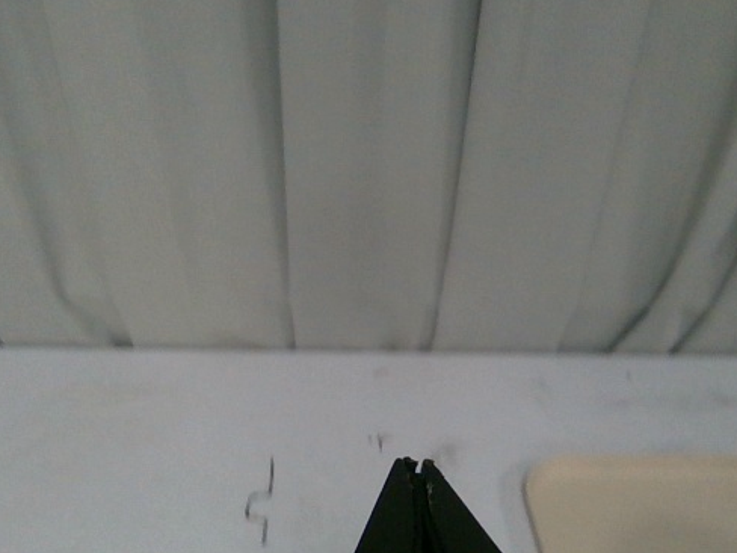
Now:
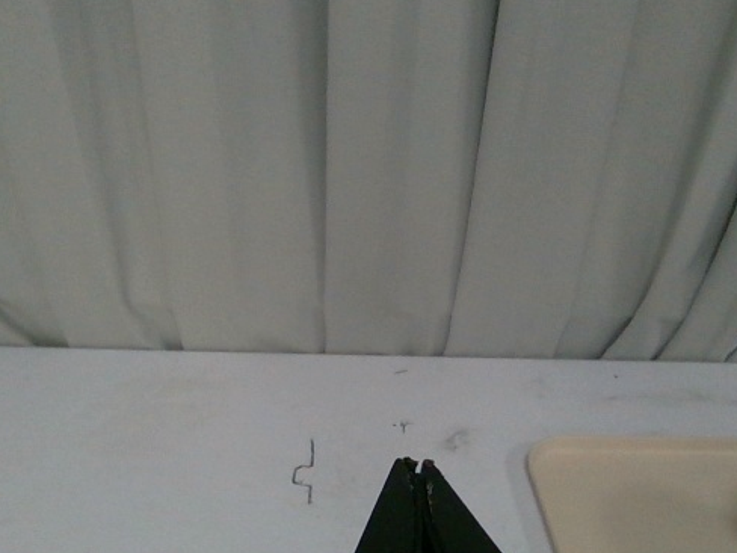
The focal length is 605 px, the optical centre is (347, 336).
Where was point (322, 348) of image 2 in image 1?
[291, 343]
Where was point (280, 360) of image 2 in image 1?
[242, 358]
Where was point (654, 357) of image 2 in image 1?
[674, 350]
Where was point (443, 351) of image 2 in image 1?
[430, 345]
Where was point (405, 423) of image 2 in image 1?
[382, 437]
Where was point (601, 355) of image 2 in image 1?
[612, 348]
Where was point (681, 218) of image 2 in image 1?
[713, 192]
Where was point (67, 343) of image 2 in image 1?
[0, 340]
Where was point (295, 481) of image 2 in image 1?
[248, 513]
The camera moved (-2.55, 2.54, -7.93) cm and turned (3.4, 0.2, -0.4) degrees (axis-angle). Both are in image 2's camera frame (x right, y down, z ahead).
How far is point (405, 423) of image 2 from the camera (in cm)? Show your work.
In image 1: (382, 437)
Lens distortion: small
Corrected for the turn = (382, 437) rotated by (-3.4, -0.2, 0.4) degrees = (379, 475)
Parallax in y = 475 - 423 = 52 px
Pixels from centre = 475 - 336 = 139 px
Depth = (focal length * move down - pixels from centre * move ahead) / parallax = (605 * 2.54 - 139 * (-7.93)) / 52 = (1536.7 - (-1102.27)) / 52 = 2638.97 / 52 = 50.7 cm
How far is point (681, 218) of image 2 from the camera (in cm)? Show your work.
In image 1: (713, 192)
Lens distortion: small
Corrected for the turn = (713, 192) rotated by (-3.4, -0.2, 0.4) degrees = (707, 232)
Parallax in x = 707 - 681 = 26 px
Pixels from centre = 707 - 347 = 360 px
Depth = (focal length * move right - pixels from centre * move ahead) / parallax = (605 * (-2.55) - 360 * (-7.93)) / 26 = (-1542.75 - (-2854.8)) / 26 = 1312.05 / 26 = 50.5 cm
